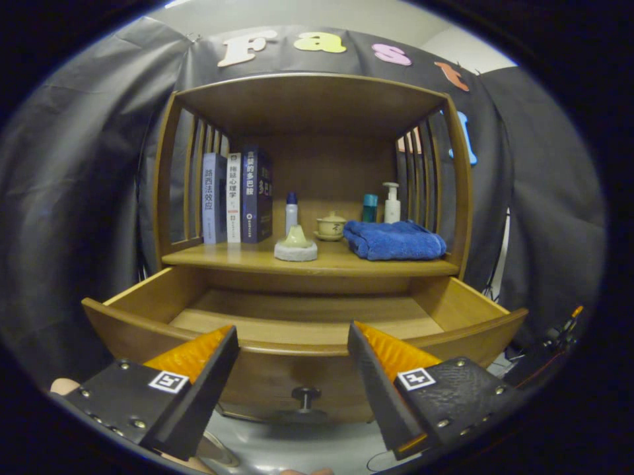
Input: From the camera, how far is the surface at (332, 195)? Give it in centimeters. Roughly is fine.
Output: The range from the camera to the surface at (332, 195) is 65 cm.
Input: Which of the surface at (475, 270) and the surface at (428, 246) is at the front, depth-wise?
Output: Between the surface at (475, 270) and the surface at (428, 246), the one that comes first in depth is the surface at (428, 246).
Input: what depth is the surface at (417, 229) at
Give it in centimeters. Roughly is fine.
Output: The surface at (417, 229) lies at roughly 46 cm from the camera.
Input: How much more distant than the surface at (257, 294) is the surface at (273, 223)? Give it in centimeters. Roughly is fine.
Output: Behind the surface at (257, 294), at a greater camera distance, sits the surface at (273, 223), by 20 cm.
